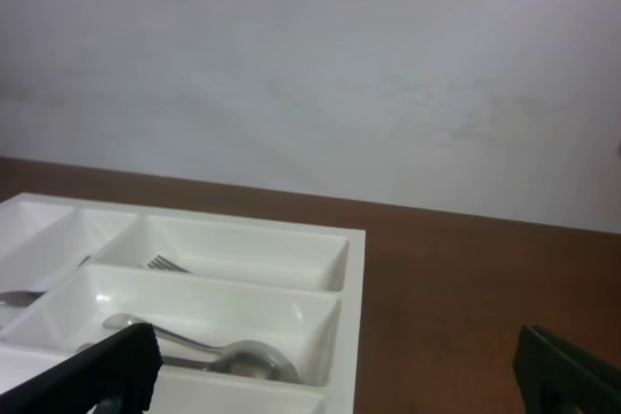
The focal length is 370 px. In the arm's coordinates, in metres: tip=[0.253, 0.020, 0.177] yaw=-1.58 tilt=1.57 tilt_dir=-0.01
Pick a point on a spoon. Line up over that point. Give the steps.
Spoon: pixel (250, 358)
Spot straight below the gripper: below the image
Offset right in the image ~ -0.056 m
Offset up in the image ~ 0.156 m
Image right, in the arm's axes = (cos(yaw), sin(yaw)) = (cos(-1.58), sin(-1.58)) = (-0.009, -1.000)
Image up, in the arm's axes = (-sin(yaw), cos(yaw)) = (1.000, -0.009)
Move = offset right * image right + offset up * image up = -0.056 * (-0.009, -1.000) + 0.156 * (1.000, -0.009) = (0.157, 0.055) m
Target = tip + move = (0.253, 0.020) + (0.157, 0.055) = (0.410, 0.075) m
Distance to move = sqrt(0.157**2 + 0.055**2) = 0.166 m
Lined up to begin with (within 0.02 m)? 0.166 >= 0.02, so no
